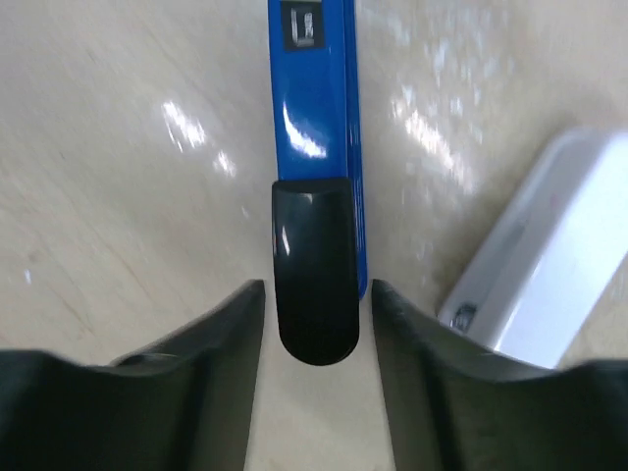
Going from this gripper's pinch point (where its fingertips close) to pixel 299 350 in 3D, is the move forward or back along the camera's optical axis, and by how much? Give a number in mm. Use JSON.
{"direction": "back", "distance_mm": 26}

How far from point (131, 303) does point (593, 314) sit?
0.746ft

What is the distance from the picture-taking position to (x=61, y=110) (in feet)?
0.560

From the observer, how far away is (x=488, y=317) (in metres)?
0.141

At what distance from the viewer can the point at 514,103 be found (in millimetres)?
155

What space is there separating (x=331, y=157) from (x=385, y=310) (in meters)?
0.049

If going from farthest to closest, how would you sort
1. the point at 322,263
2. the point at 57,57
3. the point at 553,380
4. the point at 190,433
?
the point at 57,57, the point at 322,263, the point at 190,433, the point at 553,380

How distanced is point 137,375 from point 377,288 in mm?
99

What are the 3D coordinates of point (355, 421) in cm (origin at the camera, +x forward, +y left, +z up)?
(21.1, -1.9, -9.9)

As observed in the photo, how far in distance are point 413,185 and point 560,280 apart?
68mm

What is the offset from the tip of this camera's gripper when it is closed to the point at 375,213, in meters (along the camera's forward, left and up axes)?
(0.024, -0.025, 0.030)

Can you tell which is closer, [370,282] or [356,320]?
[356,320]

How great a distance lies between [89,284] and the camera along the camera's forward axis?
0.647 ft

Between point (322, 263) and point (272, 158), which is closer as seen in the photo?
point (322, 263)

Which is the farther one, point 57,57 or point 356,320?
point 57,57

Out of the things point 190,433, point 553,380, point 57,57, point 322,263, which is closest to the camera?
point 553,380

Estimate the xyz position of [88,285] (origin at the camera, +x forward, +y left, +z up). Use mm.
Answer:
(197, 120, -22)

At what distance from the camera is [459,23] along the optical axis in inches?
5.82

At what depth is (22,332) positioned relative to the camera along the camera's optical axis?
21.0cm

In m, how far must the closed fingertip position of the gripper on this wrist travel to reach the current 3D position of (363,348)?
0.064

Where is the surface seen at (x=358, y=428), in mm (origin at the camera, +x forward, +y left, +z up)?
(212, -20, -103)

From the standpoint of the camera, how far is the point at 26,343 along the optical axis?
211 mm

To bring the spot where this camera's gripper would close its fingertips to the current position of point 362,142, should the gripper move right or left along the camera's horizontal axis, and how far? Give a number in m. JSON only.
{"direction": "right", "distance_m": 0.019}

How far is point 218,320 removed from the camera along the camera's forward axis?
10.0cm

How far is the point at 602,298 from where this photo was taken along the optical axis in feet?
0.583

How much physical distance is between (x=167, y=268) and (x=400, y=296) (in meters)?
0.123

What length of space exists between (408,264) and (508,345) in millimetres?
58
